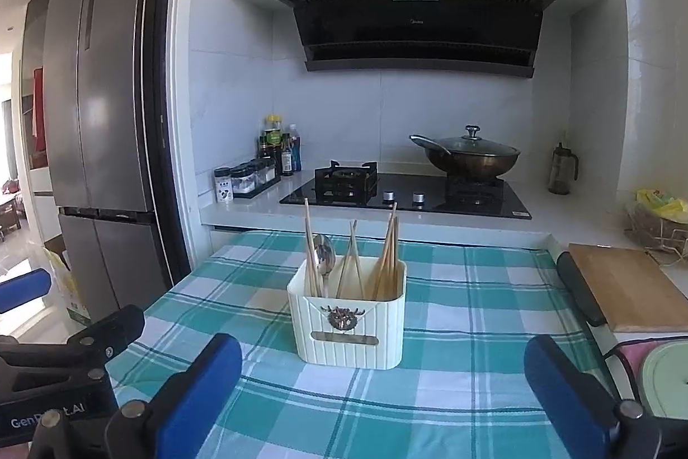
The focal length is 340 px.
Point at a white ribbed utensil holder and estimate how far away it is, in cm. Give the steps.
Position in the image: (338, 332)
Opposite edges: (291, 314), (403, 314)
Apparent span = 403 - 291 = 112 px
True span ≈ 15.7 cm
Distance = focal length * true span / apparent span = 340 * 15.7 / 112 = 47.7 cm
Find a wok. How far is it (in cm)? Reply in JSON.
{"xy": [475, 158], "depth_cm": 97.3}
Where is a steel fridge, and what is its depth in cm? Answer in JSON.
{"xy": [96, 143], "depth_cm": 91.7}
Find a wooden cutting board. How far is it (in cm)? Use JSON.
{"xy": [634, 294], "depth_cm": 50.3}
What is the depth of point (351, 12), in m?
1.03
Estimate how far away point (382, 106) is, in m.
1.35
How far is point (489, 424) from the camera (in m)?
0.38
